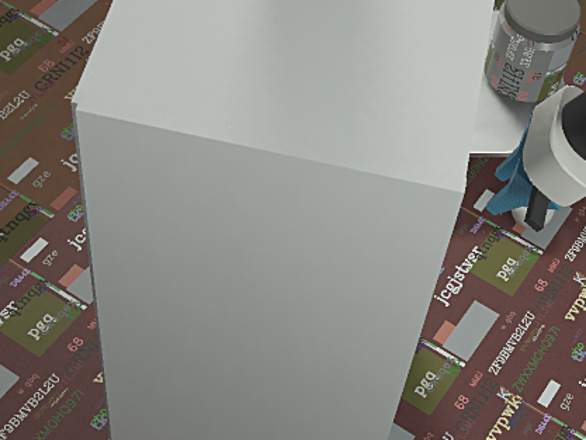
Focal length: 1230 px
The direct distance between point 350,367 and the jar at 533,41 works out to 59.2 centimetres.
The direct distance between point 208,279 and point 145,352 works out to 9.9 centimetres.
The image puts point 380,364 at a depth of 67.9 centimetres.
